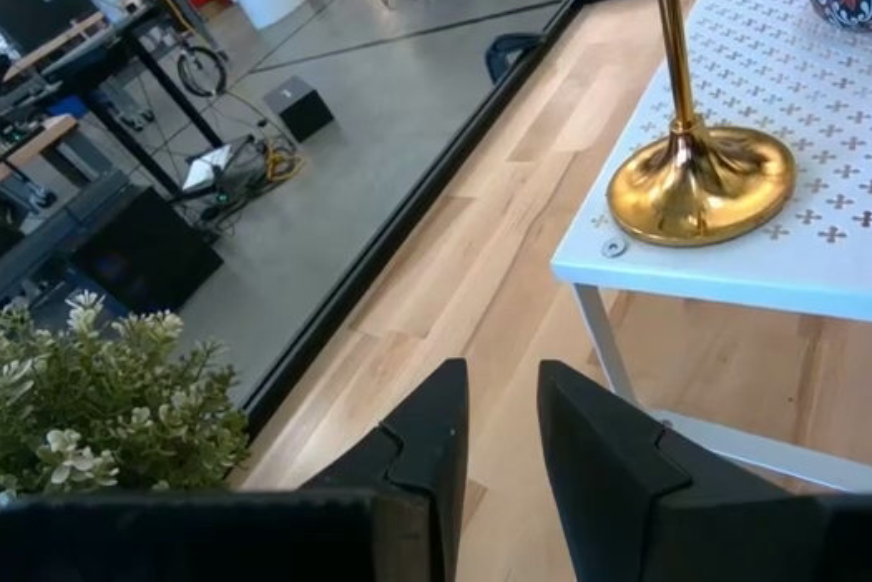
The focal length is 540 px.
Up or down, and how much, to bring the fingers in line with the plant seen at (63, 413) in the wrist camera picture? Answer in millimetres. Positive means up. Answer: -84
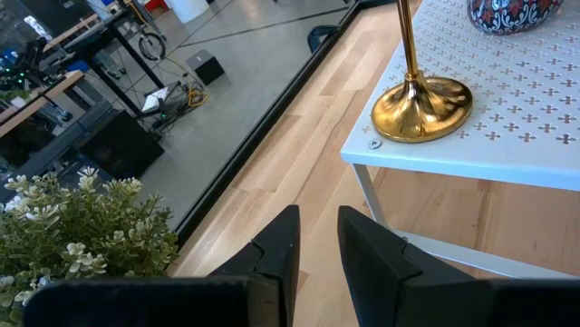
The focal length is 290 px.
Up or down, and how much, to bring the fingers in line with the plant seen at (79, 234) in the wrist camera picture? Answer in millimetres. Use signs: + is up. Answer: -85
